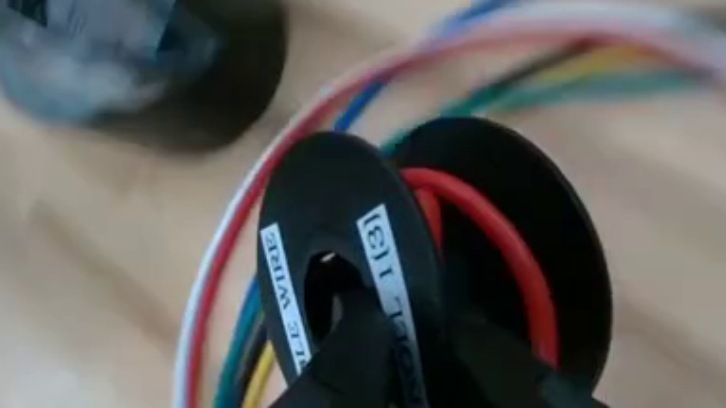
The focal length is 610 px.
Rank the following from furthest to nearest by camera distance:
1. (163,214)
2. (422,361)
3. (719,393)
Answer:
(163,214), (719,393), (422,361)

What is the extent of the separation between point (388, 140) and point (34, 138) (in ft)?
0.71

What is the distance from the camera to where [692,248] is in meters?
0.20

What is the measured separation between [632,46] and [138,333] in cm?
24.5

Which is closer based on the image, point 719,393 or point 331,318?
point 331,318

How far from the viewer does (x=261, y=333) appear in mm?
258

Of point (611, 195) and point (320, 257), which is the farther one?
point (611, 195)

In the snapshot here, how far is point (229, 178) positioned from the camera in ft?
0.93

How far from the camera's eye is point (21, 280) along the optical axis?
329mm

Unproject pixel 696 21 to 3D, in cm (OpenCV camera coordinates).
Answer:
(11.2, -6.1, 20.9)

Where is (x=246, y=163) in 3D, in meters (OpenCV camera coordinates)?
(-0.053, -0.018, 0.280)

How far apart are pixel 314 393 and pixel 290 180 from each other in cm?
6.5

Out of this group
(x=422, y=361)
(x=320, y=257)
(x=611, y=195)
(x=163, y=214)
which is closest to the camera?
(x=422, y=361)

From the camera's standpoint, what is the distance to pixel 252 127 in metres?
0.28

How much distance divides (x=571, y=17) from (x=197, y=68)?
134mm

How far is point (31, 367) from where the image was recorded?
317 mm

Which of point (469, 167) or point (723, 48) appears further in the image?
point (723, 48)

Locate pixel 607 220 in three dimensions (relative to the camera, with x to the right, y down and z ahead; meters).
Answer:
(0.085, 0.006, 0.213)

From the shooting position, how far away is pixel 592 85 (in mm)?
221

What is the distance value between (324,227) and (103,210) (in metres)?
0.23

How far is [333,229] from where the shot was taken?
4.49 inches

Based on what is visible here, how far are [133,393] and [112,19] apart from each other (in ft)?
0.57

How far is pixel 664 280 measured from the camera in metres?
0.20
